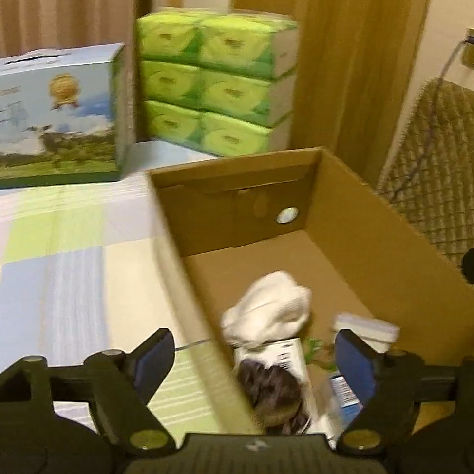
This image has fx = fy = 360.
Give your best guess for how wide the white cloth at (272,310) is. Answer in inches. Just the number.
3.2
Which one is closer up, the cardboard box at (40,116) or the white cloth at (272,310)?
white cloth
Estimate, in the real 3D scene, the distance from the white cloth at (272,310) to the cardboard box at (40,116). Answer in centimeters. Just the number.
43.3
